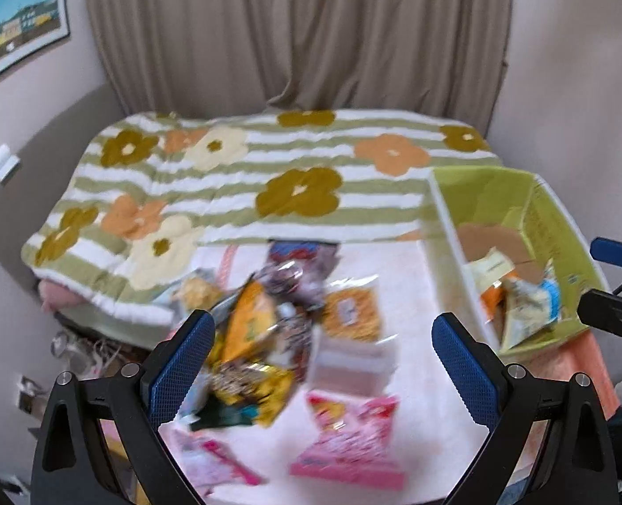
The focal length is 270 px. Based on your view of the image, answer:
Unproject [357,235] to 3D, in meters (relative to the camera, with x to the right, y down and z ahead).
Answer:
(0.125, -0.045, 0.727)

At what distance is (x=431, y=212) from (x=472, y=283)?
0.529 ft

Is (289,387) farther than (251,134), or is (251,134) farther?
(251,134)

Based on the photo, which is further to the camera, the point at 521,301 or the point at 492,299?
the point at 492,299

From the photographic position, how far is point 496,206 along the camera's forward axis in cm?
43.6

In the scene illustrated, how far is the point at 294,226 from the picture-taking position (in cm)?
74.9

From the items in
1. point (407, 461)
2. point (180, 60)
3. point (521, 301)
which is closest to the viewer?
point (407, 461)

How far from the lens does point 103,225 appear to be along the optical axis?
69.5 centimetres

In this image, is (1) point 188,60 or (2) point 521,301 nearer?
(2) point 521,301

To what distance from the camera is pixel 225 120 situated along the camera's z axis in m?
1.23

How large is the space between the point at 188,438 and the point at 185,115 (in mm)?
1692

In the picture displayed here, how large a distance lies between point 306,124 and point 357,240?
683mm

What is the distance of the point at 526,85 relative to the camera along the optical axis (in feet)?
2.58

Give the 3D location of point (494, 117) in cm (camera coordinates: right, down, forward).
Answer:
(101.3, -74.2, 112.0)

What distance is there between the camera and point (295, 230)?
73.8cm

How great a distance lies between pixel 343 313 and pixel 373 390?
11.2 cm

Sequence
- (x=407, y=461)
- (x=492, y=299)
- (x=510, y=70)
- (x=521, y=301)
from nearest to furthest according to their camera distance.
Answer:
(x=407, y=461) → (x=521, y=301) → (x=492, y=299) → (x=510, y=70)

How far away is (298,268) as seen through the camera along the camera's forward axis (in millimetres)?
364

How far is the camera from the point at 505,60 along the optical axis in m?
0.86

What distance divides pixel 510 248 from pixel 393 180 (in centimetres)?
52.3

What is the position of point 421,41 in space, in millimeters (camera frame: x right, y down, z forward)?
(535, -1034, 958)

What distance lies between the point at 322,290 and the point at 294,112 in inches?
43.23

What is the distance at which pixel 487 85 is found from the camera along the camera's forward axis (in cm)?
102.2
